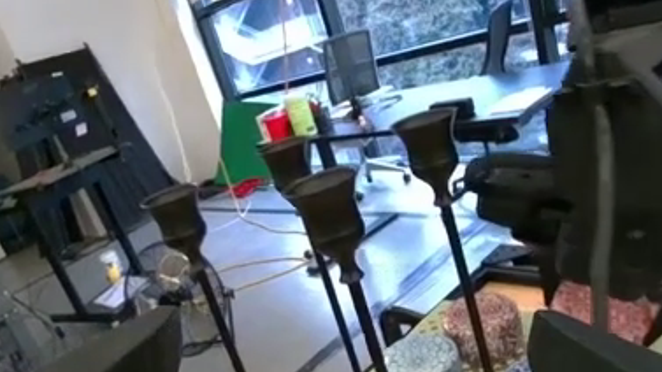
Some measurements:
Estimate the distance from the camera to the spot at (146, 176).
A. 12 ft B. 6 ft
A
